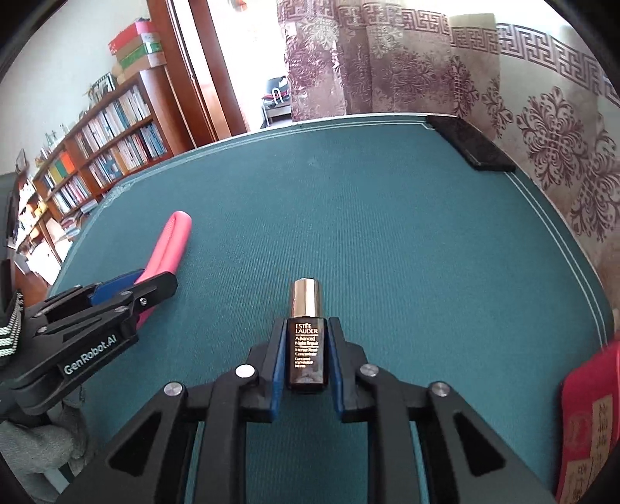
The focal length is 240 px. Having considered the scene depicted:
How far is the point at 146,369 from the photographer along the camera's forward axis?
0.14 metres

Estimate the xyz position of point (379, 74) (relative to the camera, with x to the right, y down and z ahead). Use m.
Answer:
(0.126, -0.331, 0.304)

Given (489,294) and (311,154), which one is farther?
(311,154)

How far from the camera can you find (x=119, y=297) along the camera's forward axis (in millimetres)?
118

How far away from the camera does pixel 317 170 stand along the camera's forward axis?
0.25 m

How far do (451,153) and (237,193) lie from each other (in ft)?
0.90

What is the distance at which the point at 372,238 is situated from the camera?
18.0 cm

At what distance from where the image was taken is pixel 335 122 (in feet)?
1.12

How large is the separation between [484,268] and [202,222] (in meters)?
0.27

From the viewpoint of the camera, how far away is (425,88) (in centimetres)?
31.3

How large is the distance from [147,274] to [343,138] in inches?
11.42

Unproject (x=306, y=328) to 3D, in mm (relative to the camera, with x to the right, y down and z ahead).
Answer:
(0, 28, 101)

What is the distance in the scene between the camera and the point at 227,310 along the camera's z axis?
6.40 inches

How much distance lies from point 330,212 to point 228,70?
2.23 meters

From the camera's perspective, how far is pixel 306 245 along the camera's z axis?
0.615 feet

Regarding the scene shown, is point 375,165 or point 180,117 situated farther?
point 180,117

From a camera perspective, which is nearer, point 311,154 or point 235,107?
point 311,154

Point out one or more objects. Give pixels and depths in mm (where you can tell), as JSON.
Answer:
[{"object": "pink foam roller", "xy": [170, 247], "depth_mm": 184}, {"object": "small dark serum bottle", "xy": [307, 349], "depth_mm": 96}, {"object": "red container", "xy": [589, 422]}]
